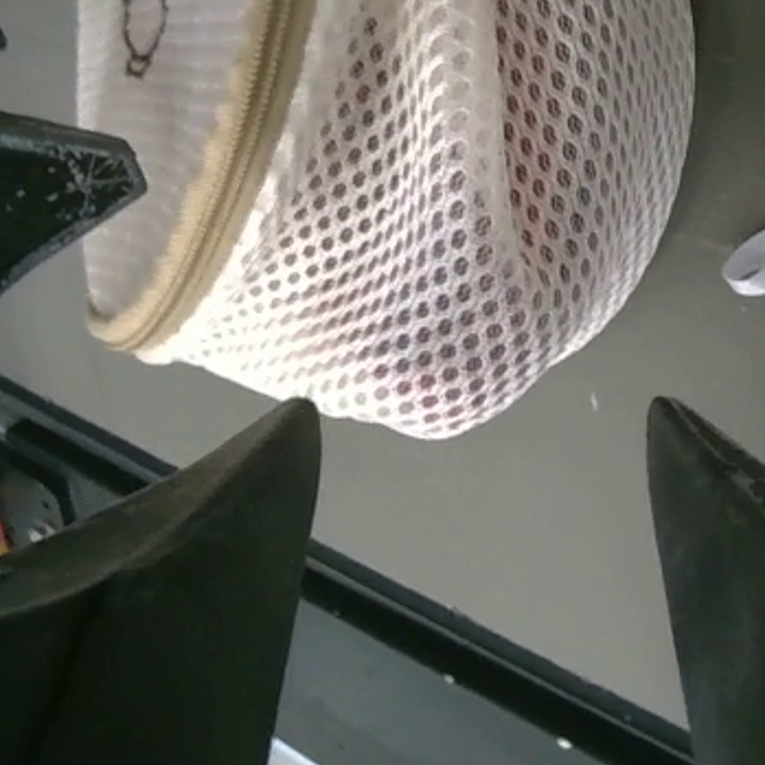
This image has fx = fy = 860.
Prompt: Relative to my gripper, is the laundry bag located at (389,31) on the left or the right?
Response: left

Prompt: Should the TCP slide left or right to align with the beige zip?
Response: left

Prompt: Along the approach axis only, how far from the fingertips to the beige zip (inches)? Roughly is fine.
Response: 1

